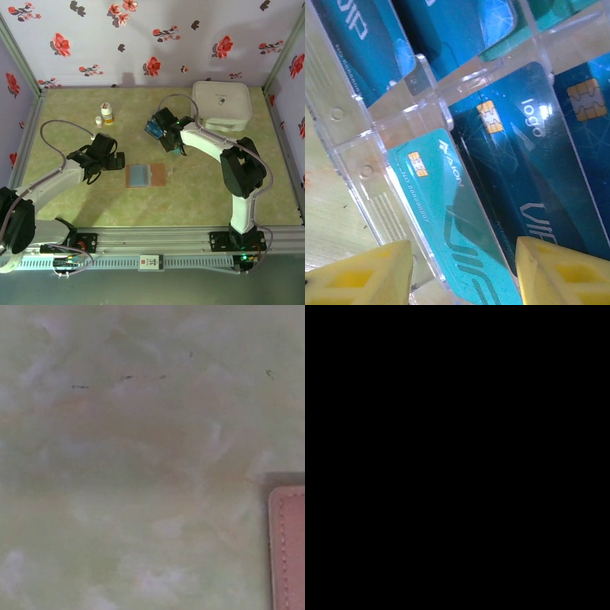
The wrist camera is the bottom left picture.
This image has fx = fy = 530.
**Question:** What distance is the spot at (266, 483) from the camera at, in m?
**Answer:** 0.190

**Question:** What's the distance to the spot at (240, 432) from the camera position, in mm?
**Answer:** 188

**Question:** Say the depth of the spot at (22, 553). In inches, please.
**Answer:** 6.9

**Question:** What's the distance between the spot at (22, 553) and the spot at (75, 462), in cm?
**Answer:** 3.5

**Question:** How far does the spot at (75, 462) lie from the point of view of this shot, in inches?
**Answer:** 7.0

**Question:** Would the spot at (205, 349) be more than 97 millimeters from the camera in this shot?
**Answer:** yes

